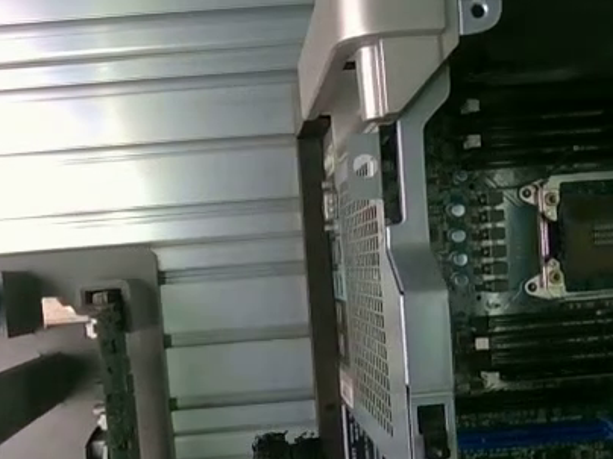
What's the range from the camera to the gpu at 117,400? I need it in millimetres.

approx. 292 mm

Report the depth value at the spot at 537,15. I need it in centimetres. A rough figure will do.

approx. 25 cm

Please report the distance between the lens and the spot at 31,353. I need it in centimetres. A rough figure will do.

approx. 35 cm

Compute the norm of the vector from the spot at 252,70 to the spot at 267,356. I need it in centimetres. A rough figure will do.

approx. 18 cm

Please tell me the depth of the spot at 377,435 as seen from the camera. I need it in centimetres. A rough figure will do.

approx. 26 cm

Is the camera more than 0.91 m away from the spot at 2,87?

no

